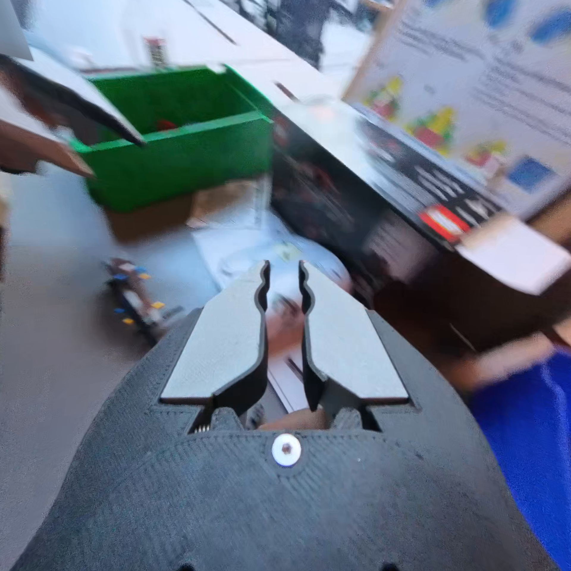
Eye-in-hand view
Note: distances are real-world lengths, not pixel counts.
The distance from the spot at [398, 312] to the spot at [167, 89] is 543 mm.
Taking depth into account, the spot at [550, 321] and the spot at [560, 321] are 7 mm apart.
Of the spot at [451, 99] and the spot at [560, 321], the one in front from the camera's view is the spot at [560, 321].
